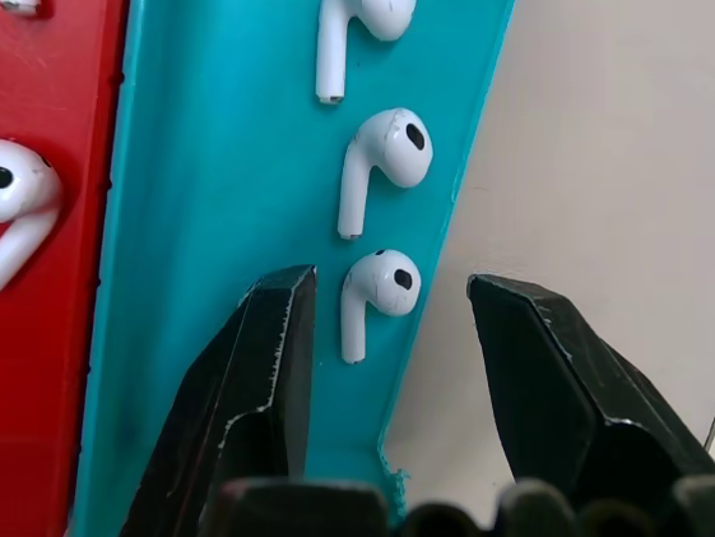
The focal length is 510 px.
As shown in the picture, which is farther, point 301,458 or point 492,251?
point 492,251

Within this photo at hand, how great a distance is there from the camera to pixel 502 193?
0.450 feet

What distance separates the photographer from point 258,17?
0.336ft

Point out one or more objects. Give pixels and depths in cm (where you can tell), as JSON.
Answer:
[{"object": "red tray", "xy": [61, 373]}, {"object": "teal tray", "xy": [214, 271], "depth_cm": 11.3}]

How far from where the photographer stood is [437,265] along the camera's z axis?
13.7 centimetres

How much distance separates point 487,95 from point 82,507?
0.128 m

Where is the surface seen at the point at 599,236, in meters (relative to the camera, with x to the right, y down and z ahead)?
(0.076, -0.010, 0.156)

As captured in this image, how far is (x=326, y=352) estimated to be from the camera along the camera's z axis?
0.432ft

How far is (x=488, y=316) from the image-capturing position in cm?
9.7

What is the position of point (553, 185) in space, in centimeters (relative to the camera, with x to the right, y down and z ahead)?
(5.6, -2.4, 14.3)

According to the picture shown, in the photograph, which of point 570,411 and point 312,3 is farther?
point 312,3

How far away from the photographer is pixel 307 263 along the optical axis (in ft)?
0.400

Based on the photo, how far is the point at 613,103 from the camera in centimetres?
14.2

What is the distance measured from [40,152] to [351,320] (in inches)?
2.95

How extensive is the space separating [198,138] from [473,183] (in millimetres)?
70

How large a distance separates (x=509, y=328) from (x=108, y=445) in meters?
0.083

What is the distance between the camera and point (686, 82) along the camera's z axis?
14.8cm

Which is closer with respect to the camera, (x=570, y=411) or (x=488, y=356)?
(x=570, y=411)
